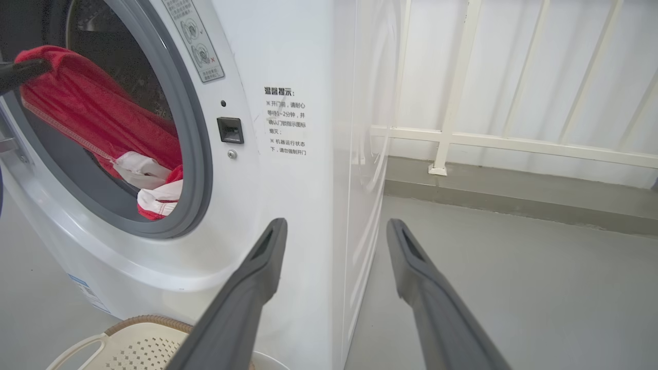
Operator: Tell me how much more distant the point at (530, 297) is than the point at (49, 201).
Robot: 0.238 m
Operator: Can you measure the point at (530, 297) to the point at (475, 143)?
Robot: 0.644 m
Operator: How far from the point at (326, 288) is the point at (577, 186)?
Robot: 1.292 m
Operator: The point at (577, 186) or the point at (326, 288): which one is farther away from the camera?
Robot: the point at (577, 186)
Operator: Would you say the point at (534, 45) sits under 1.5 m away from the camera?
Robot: yes
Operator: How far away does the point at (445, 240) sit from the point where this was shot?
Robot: 0.850 m
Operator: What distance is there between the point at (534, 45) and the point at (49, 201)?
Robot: 1.379 m
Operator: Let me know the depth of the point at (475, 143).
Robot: 1.039 m
